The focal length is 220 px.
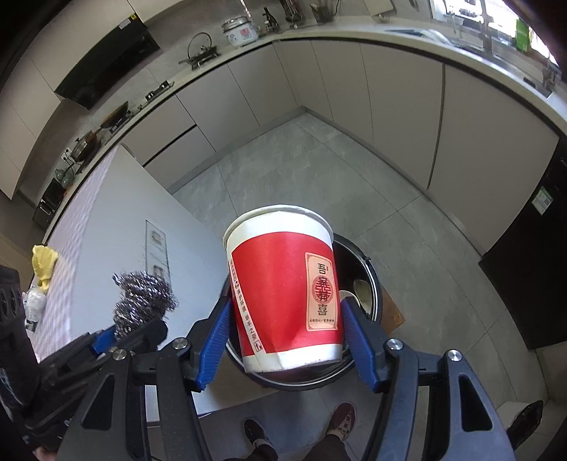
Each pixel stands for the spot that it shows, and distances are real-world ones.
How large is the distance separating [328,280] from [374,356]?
46mm

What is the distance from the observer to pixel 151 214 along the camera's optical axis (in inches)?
19.74

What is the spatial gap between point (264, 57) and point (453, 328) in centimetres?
208.1

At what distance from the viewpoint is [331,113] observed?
135.1cm

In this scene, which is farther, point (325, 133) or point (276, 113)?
point (276, 113)

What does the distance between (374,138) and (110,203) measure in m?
1.299

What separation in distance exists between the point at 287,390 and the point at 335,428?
687 millimetres

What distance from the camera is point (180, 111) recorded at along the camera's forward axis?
51.02 inches

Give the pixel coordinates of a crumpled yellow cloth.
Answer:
(43,264)

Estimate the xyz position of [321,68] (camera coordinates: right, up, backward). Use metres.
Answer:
(0.226, 1.089, -1.010)

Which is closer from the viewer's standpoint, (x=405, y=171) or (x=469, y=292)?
(x=469, y=292)

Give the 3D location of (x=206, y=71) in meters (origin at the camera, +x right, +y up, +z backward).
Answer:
(-0.584, 1.279, -1.148)

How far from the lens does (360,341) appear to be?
81 millimetres

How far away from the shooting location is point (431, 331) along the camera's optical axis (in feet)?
2.373

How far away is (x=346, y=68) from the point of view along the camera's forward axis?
0.834m

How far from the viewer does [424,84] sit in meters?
0.518

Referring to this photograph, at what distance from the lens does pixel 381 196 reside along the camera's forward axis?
3.650 feet

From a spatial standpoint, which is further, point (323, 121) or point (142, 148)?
point (323, 121)
